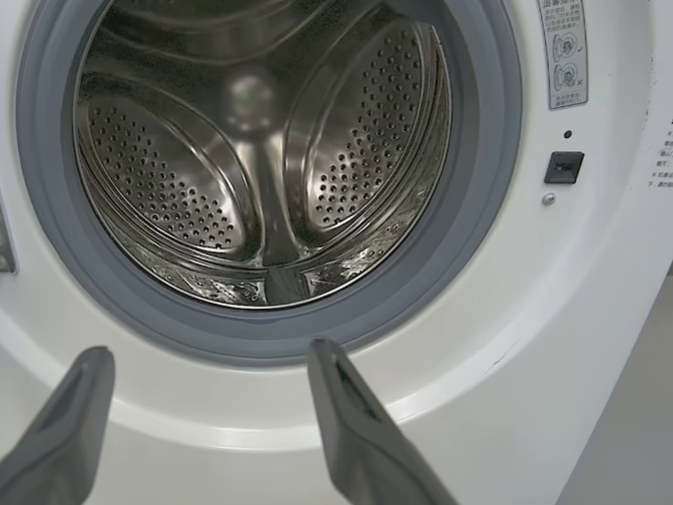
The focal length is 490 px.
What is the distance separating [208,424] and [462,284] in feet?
0.769

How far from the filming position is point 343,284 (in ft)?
1.329

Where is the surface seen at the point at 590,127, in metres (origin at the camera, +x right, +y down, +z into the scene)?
(0.160, -0.080, 0.361)

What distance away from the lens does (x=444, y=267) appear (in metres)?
0.387

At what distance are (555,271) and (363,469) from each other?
35.3 cm

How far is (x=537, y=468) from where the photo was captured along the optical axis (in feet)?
1.581

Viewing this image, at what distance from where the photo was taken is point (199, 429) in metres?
0.406

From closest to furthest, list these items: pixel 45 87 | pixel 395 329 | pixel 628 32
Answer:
pixel 45 87 < pixel 628 32 < pixel 395 329

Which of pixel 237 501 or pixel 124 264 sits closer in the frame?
pixel 124 264

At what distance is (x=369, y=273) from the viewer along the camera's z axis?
0.400 meters

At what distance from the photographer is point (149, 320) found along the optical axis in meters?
0.354

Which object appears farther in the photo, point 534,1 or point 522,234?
point 522,234

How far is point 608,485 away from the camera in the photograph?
2.360ft

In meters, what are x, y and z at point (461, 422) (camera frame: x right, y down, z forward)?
(0.101, 0.142, 0.440)

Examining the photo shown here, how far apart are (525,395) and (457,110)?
23.7cm

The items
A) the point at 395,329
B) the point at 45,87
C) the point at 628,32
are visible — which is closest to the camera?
the point at 45,87

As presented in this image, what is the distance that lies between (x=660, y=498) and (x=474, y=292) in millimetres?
523

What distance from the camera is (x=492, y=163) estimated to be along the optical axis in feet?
1.173

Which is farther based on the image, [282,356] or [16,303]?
[282,356]

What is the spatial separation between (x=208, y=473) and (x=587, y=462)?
1.862 ft

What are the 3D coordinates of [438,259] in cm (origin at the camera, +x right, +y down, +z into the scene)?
(7.1, 0.6, 38.4)

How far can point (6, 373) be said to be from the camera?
0.330m

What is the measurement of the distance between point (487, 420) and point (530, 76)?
0.270 metres
